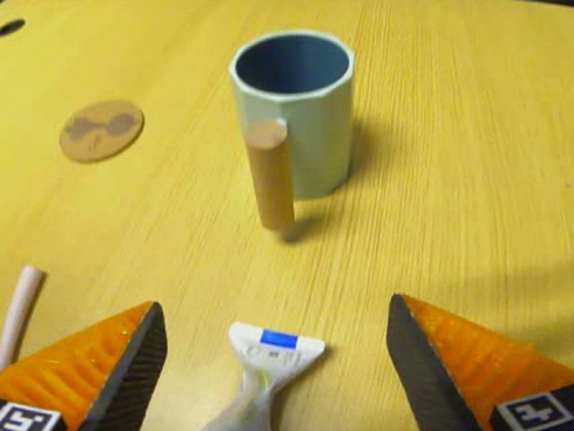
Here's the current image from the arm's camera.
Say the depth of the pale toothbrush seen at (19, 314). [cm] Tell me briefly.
Looks like 26.0 centimeters.

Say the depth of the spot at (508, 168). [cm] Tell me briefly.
Looks like 30.8 centimeters.

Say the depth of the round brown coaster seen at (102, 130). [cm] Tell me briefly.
Looks like 37.3 centimeters.

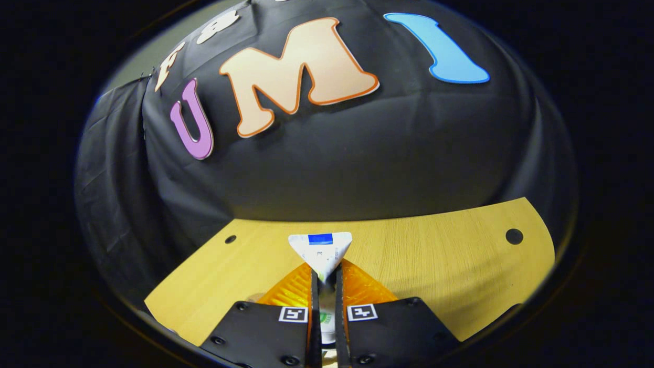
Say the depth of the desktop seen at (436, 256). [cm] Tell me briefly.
Looks like 24.4 centimeters.

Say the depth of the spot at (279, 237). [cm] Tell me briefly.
Looks like 47.1 centimeters.

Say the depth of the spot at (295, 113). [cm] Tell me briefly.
Looks like 34.6 centimeters.

